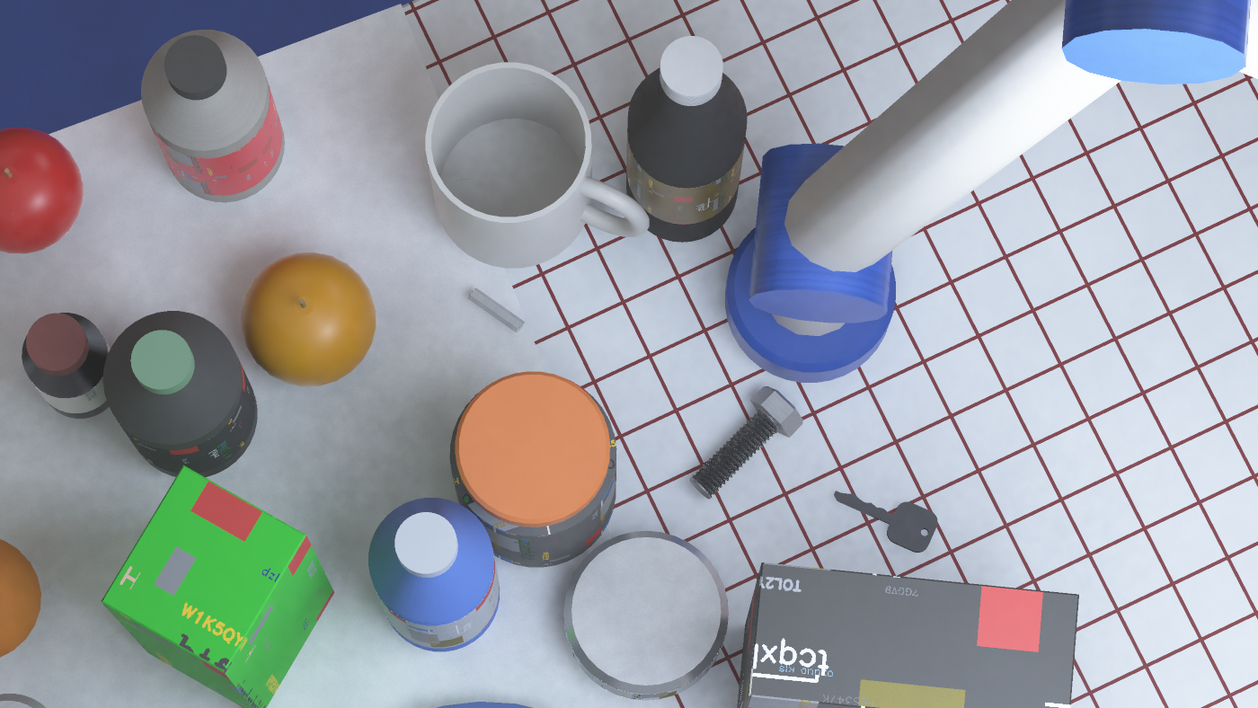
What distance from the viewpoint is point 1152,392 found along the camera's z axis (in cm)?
197.8

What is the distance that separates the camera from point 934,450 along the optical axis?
6.466 feet

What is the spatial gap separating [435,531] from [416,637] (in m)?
0.13

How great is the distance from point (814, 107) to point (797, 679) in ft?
1.31

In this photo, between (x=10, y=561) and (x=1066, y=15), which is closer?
(x=1066, y=15)

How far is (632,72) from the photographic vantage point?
2.01m

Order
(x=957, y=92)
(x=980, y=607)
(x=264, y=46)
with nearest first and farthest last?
(x=957, y=92) → (x=980, y=607) → (x=264, y=46)

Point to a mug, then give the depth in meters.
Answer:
(518, 168), 1.996 meters

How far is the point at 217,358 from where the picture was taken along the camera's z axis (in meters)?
1.86

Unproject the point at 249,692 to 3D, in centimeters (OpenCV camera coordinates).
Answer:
(-18.9, 16.9, 185.7)

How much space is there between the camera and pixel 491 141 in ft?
6.56

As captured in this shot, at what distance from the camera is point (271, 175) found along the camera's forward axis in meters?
1.99

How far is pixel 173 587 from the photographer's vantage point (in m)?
1.76

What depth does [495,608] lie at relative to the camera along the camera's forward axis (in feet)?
6.35

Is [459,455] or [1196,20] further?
[459,455]

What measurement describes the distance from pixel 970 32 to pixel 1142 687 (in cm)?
36.6

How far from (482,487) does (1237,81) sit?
1.605 ft

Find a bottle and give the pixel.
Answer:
(181,393)

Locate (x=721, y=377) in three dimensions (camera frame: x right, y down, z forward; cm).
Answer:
(4.9, 1.3, 197.8)
